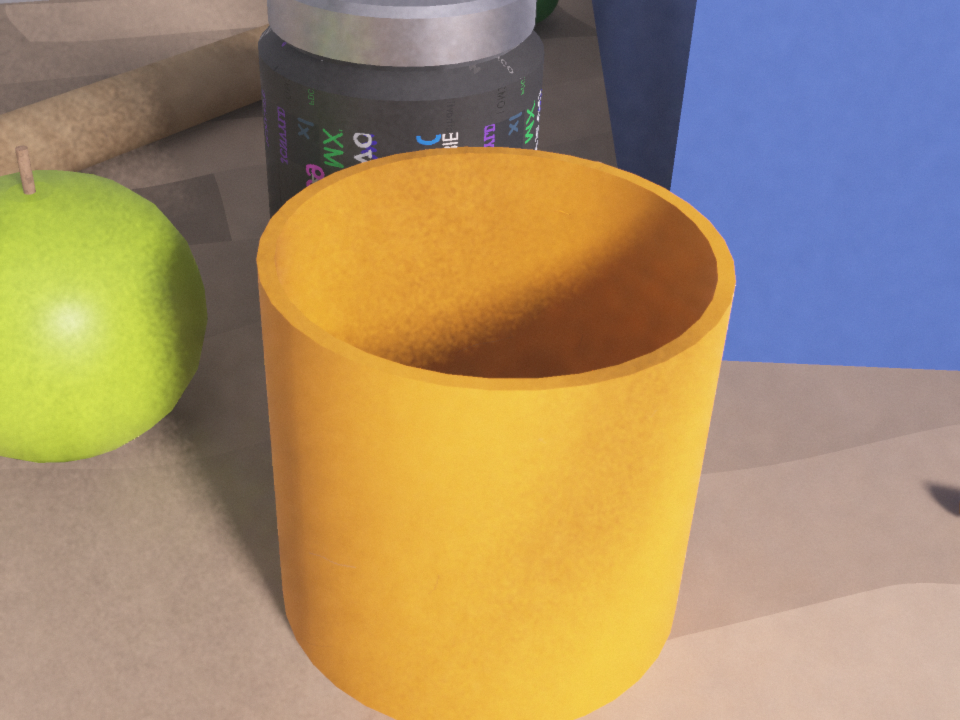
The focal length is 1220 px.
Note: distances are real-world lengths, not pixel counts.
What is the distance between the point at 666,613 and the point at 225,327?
15.4 centimetres

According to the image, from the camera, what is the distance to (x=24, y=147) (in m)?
0.255

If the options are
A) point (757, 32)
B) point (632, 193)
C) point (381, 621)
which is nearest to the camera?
point (381, 621)

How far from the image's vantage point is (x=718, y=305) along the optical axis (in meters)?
0.202

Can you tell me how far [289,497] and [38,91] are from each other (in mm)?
298

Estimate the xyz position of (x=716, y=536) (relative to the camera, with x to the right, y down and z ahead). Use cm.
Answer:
(5.3, 3.9, 27.3)

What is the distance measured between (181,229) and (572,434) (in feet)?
0.730

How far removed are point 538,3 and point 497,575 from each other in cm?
36.3

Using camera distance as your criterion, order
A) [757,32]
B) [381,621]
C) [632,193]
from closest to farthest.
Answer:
[381,621] < [632,193] < [757,32]

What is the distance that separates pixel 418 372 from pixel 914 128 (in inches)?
6.46

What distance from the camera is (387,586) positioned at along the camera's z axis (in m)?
0.210

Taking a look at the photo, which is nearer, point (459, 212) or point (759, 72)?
point (459, 212)

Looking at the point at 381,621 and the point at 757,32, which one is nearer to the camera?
the point at 381,621

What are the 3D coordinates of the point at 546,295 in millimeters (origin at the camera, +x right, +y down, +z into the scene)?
(14, -14, 263)

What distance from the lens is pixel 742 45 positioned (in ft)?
0.915

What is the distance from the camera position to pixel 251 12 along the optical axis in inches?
21.03

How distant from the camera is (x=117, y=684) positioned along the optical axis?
233 mm

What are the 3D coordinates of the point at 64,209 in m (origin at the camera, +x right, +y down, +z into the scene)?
(-0.087, -0.032, 0.257)

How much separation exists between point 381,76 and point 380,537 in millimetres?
119

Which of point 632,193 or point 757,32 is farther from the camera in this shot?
point 757,32

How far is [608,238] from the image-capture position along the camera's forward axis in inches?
9.77

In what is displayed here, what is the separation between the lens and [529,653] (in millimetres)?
215

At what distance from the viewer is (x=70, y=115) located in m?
0.387
